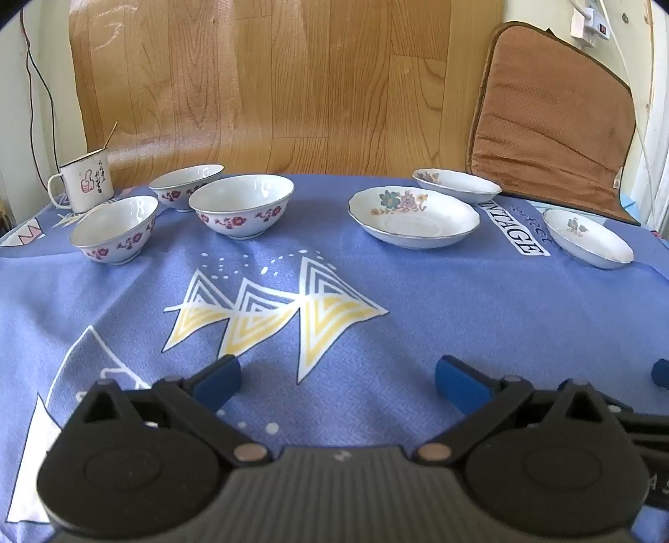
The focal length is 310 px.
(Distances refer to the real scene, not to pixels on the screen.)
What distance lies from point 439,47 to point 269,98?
0.901ft

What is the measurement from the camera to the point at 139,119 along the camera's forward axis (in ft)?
1.358

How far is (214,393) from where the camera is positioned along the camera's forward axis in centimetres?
10.8

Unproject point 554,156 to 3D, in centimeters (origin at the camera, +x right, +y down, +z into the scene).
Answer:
(37.4, -22.9, 42.1)

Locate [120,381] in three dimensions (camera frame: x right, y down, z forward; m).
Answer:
(-0.123, 0.052, 0.135)

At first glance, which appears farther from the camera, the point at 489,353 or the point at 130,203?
the point at 130,203

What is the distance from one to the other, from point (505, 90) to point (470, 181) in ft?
0.600

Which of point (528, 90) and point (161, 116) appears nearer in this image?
point (528, 90)

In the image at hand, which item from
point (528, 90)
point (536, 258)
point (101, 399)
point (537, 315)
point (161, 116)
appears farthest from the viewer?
point (161, 116)

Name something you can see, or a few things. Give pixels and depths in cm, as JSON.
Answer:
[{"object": "brown cushion", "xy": [552, 125], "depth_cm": 38.9}, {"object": "enamel mug", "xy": [86, 186], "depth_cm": 34.1}]

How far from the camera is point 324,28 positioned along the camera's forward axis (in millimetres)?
342

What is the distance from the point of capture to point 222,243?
250 mm

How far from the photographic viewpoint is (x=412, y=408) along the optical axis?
132mm

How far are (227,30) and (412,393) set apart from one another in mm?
530

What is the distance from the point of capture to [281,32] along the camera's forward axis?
34.5 centimetres

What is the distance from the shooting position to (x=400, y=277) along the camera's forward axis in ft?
0.712

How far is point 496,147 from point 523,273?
1.033 ft

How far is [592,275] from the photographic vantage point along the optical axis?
0.221m
